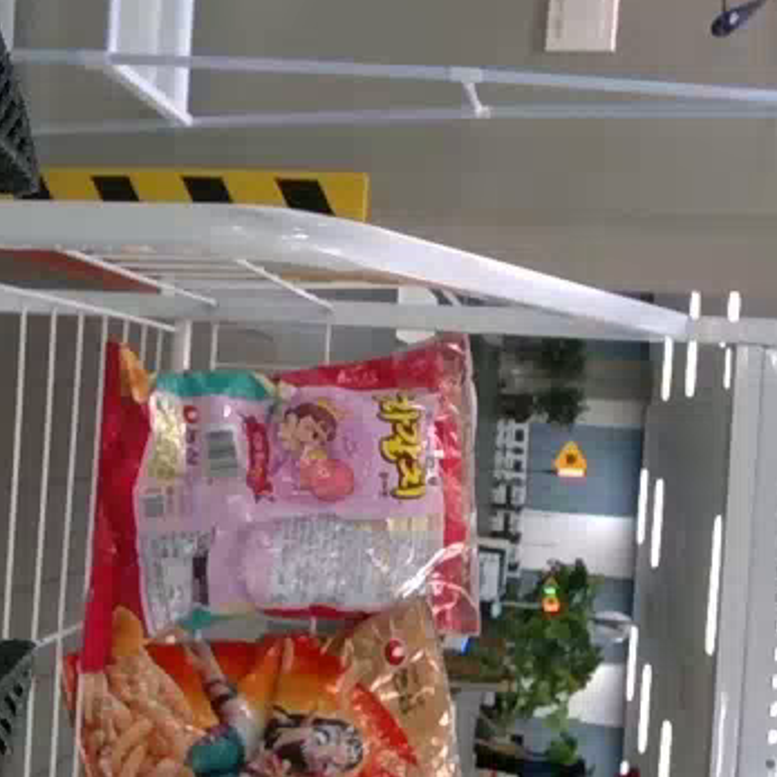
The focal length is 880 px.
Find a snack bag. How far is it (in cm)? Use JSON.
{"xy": [267, 753], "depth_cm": 48.1}
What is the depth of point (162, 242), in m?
0.280
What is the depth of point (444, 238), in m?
1.645
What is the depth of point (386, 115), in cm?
149.2
